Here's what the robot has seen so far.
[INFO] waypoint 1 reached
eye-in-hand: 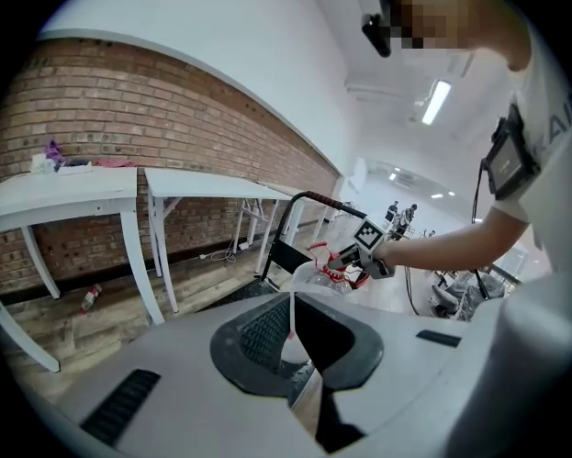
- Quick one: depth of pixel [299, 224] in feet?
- 8.9 feet
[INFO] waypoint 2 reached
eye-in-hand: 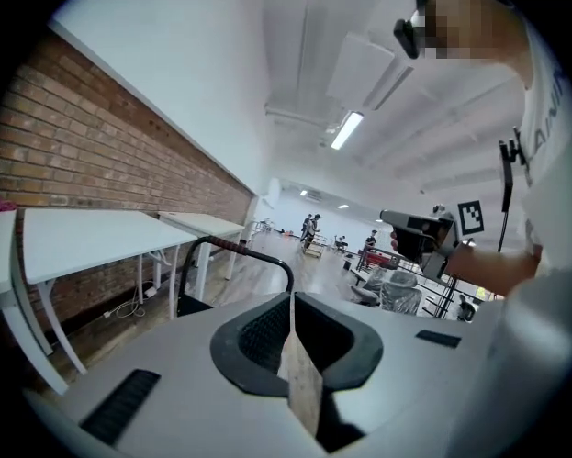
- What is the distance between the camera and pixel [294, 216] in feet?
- 17.4 feet
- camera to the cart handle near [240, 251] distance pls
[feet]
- 1.9 feet
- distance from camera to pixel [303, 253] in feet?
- 15.9 feet
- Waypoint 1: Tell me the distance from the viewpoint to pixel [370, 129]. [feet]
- 9.3 feet
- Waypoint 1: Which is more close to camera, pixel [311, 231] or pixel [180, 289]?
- pixel [180, 289]
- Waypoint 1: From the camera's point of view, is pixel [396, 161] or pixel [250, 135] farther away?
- pixel [396, 161]
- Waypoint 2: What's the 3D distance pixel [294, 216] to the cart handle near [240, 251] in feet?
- 15.7 feet
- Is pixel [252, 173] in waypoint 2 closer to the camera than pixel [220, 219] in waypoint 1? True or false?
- false
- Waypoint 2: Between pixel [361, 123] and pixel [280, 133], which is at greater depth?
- pixel [280, 133]
